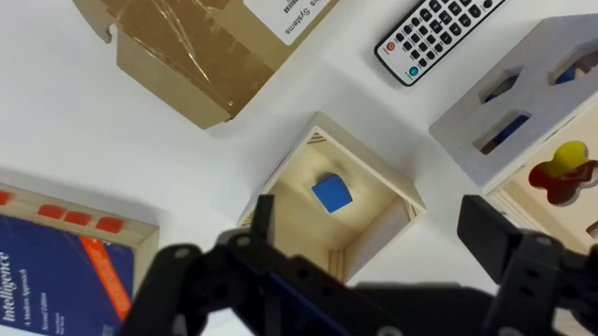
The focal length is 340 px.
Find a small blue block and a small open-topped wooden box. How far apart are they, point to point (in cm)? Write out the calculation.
Small blue block: at (331, 190), depth ~ 37.2 cm
Small open-topped wooden box: at (339, 238), depth ~ 40.9 cm
Difference in the image plane ~ 6.1 cm
Depth difference = 40.9 - 37.2 = 3.7 cm
Straight-line distance = sqrt(difference in the image plane**2 + depth difference**2) = sqrt(6.1**2 + 3.7**2) = 7.1 cm
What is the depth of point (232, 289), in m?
0.116
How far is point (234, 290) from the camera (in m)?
0.116
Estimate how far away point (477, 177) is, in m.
0.234
